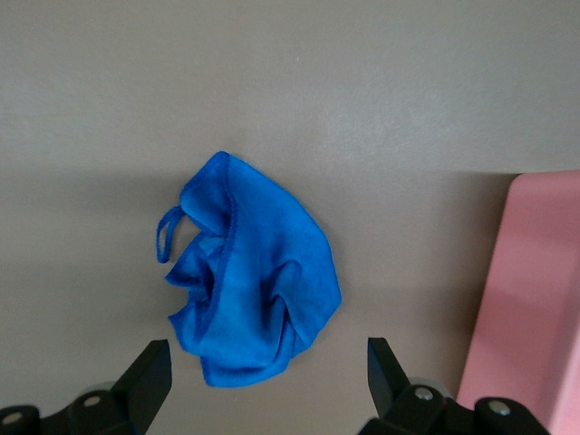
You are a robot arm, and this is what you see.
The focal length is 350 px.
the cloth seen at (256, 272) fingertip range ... 9 centimeters.
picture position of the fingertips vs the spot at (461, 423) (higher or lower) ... Higher.
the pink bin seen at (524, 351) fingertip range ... 17 centimeters.
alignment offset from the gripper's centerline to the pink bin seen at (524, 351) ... Right: 16 centimeters, down: 3 centimeters.
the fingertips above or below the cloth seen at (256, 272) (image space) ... Below.
